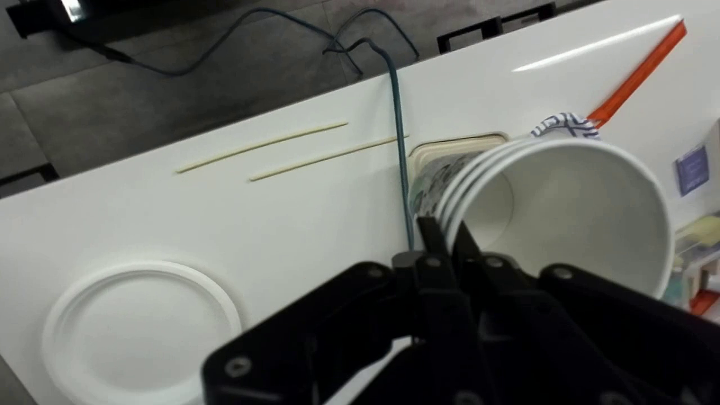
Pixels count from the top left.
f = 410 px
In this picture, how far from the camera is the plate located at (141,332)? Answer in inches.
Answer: Roughly 21.0 in
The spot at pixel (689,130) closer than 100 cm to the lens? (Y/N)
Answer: Y
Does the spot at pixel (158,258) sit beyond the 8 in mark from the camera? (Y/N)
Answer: Y
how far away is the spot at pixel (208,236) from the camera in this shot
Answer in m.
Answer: Roughly 0.528 m
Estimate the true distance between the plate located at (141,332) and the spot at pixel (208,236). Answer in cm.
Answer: Roughly 15.3 cm
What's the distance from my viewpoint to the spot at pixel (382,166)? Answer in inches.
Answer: Roughly 22.3 in
